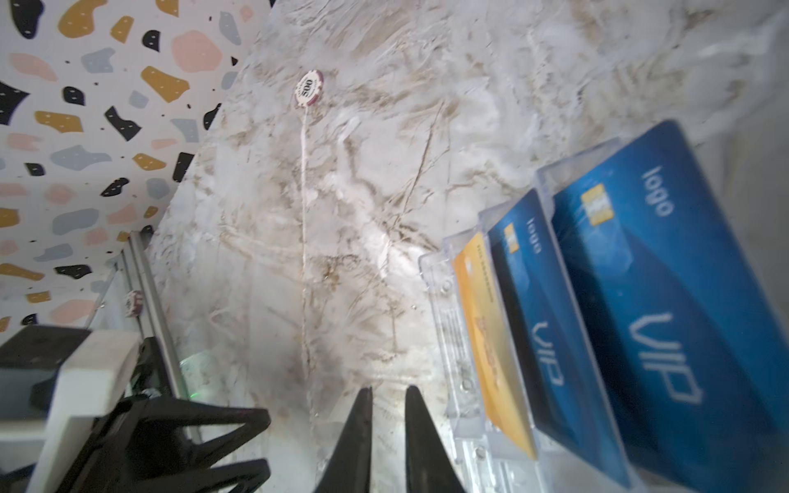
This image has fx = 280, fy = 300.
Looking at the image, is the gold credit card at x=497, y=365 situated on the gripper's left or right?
right
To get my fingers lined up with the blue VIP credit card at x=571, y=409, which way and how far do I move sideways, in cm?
6.2 to the right
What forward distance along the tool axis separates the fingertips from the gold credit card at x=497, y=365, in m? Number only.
0.027
